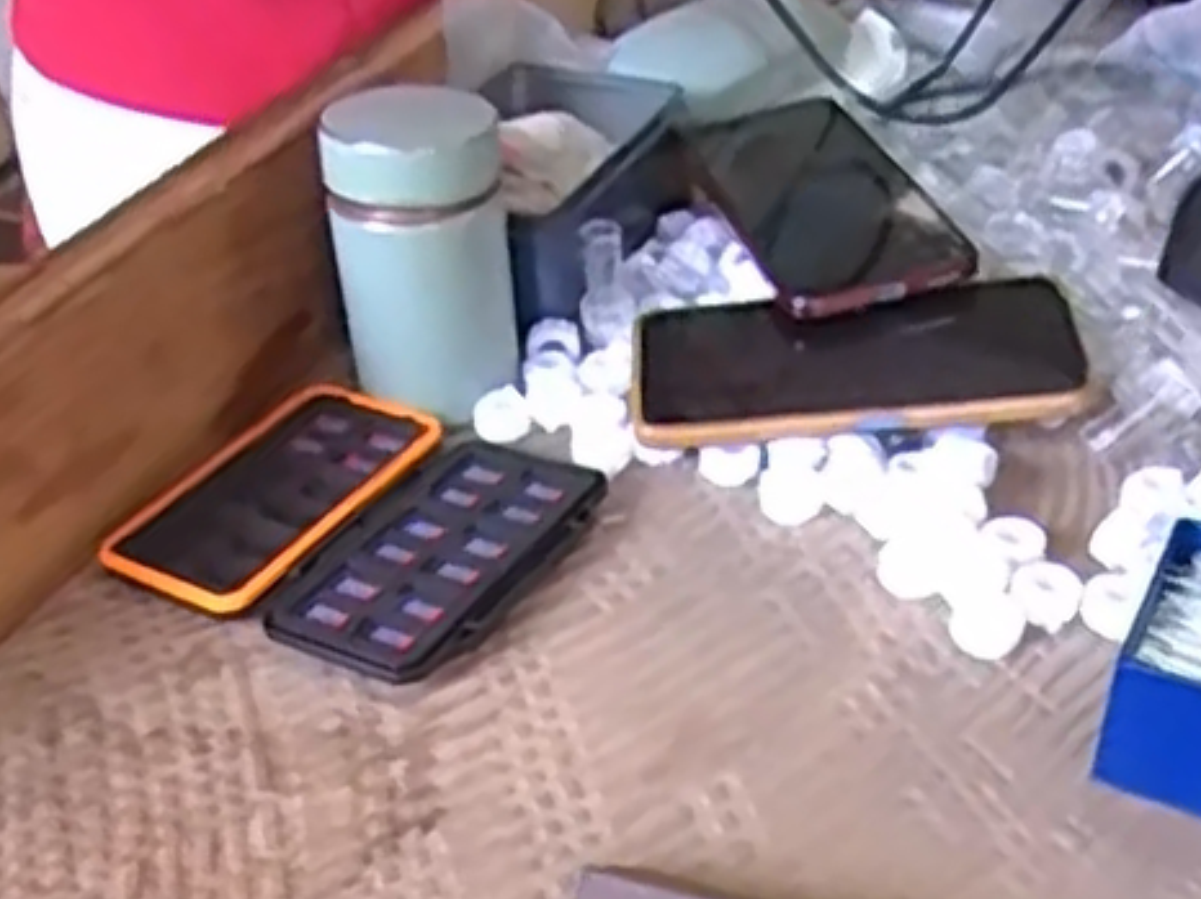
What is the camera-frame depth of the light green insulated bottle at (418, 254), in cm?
60.4
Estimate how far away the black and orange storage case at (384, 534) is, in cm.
55.6
